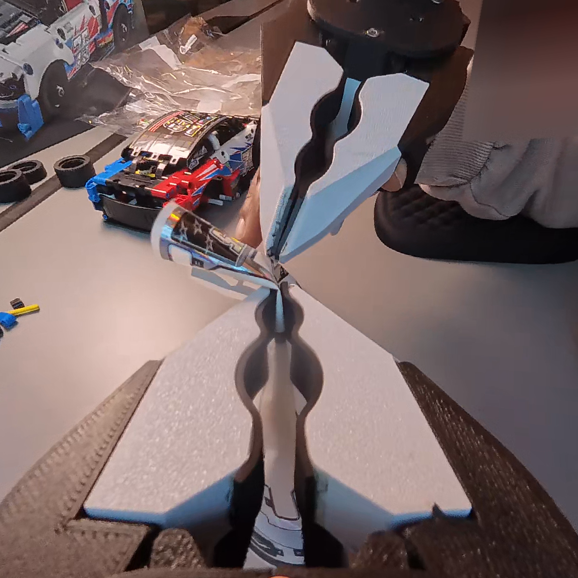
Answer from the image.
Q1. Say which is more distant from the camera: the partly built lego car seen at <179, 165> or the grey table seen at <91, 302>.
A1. The partly built lego car.

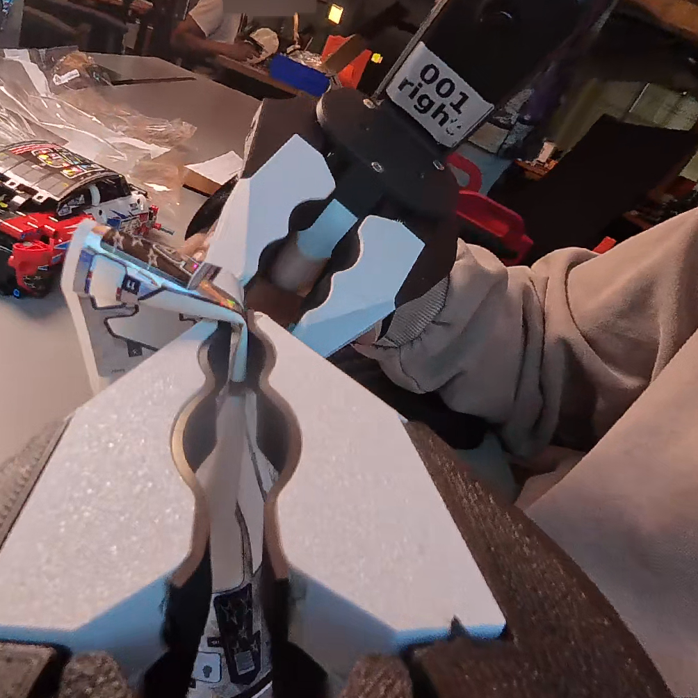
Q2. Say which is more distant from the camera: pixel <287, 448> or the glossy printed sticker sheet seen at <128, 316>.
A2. The glossy printed sticker sheet seen at <128, 316>.

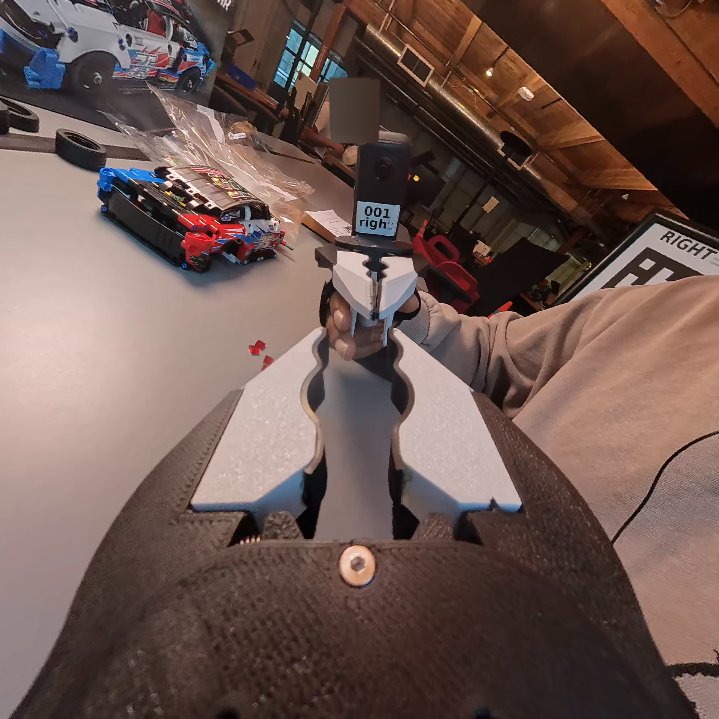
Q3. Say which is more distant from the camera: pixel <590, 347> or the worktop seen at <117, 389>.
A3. Pixel <590, 347>.

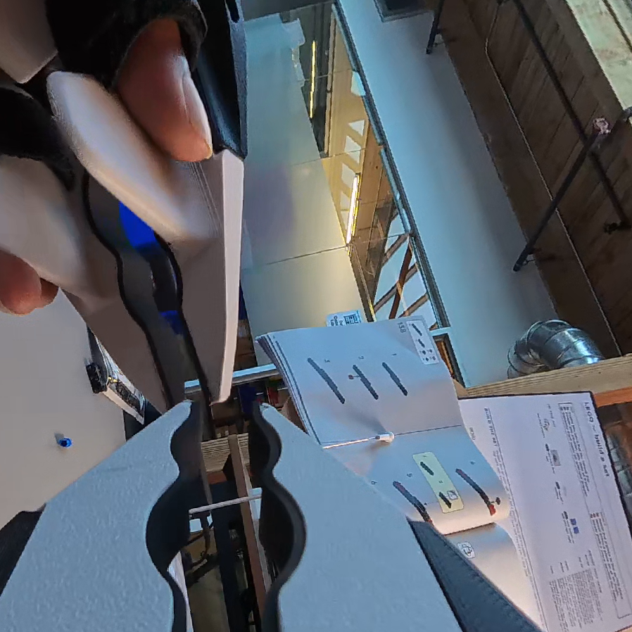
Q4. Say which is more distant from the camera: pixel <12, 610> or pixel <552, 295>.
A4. Pixel <552, 295>.

